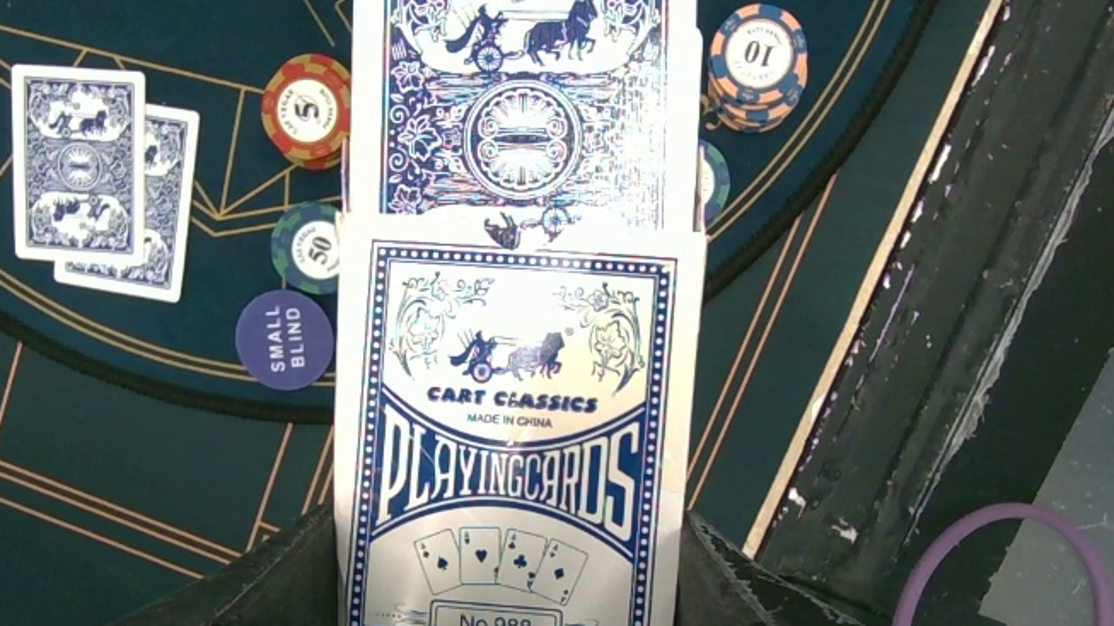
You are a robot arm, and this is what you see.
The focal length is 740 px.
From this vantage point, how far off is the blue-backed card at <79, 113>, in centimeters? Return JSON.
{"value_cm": 34}

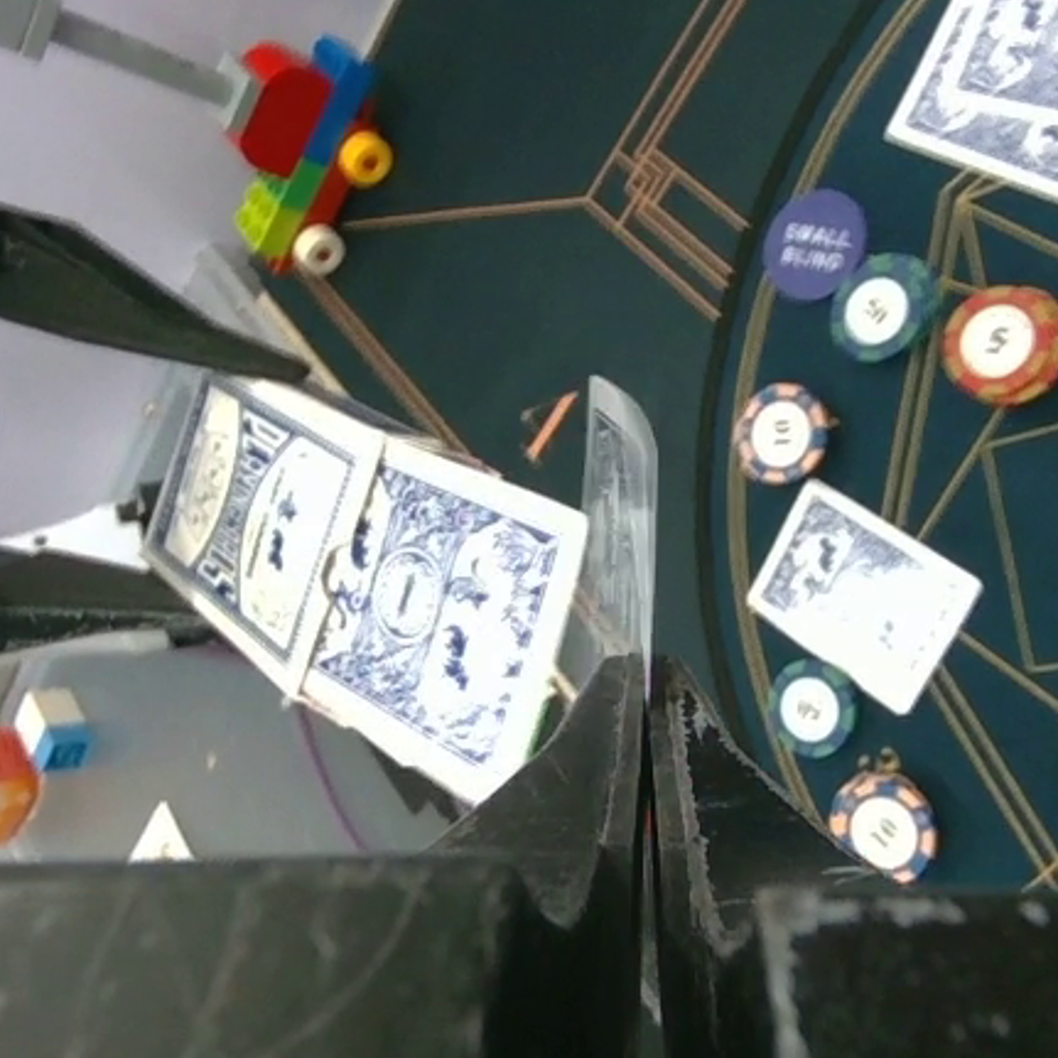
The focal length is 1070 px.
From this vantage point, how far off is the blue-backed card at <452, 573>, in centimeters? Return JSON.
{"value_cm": 23}

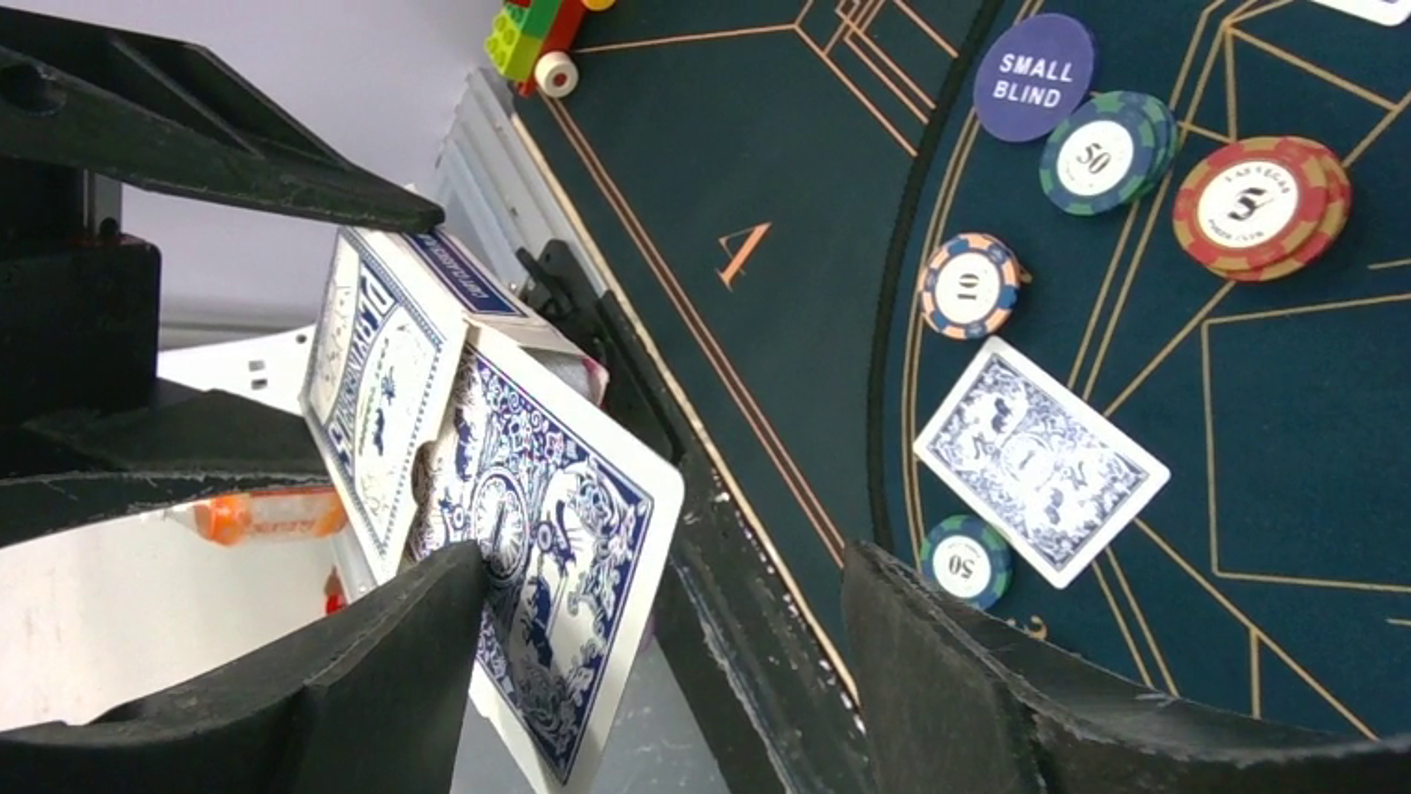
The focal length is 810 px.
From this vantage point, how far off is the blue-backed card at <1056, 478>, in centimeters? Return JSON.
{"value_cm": 32}

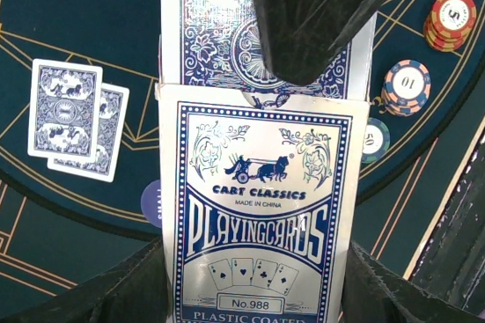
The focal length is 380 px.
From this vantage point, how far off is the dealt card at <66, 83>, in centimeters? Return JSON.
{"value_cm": 34}

